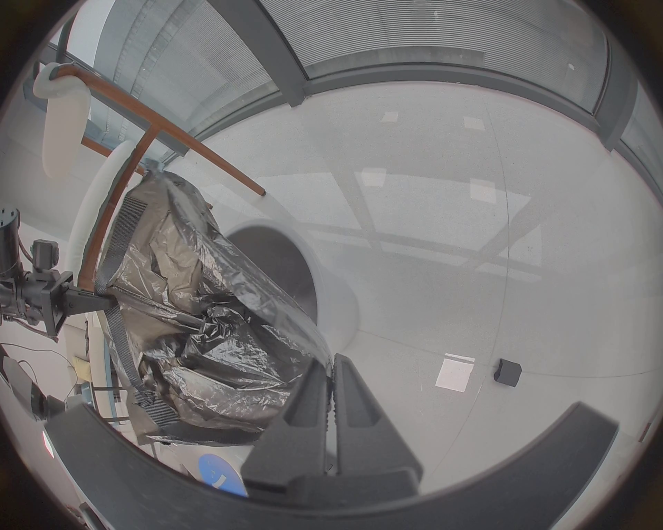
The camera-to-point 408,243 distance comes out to 36.1 cm.
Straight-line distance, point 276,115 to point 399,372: 118.4 cm.
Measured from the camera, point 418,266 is 34.2 cm away.
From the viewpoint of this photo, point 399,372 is 30.4 cm away.
